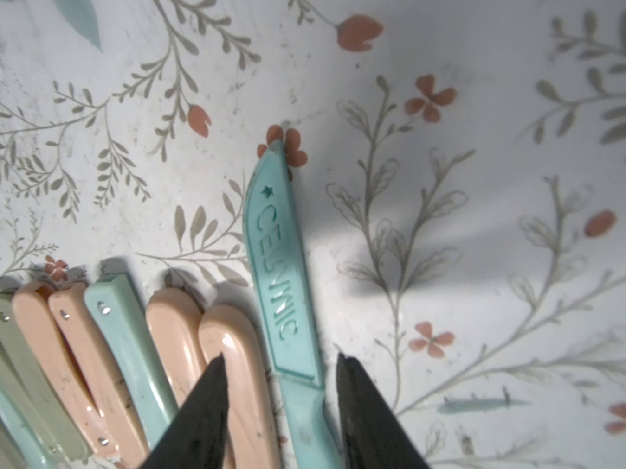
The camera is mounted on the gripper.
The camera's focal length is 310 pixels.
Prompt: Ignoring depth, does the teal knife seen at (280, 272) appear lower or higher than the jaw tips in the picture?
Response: higher

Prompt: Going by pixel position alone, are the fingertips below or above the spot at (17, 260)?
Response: below

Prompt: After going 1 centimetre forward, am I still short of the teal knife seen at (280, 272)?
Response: yes

